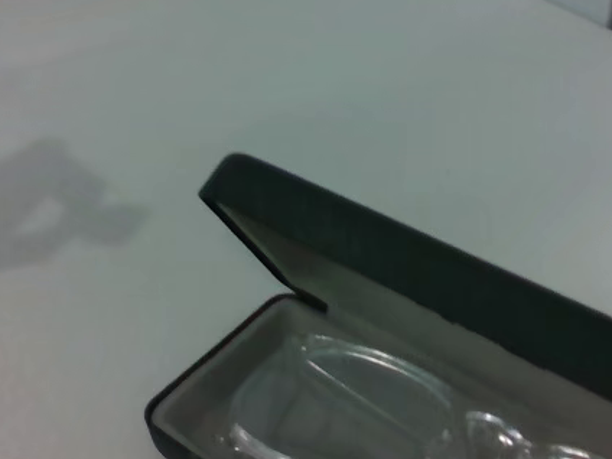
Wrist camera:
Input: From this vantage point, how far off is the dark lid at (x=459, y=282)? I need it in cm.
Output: Somewhere near 19.5 cm.
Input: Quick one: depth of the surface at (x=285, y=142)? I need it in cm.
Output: 38.8 cm or so.
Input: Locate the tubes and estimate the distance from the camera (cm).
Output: I'd need a view that shows the tubes, and this one doesn't.
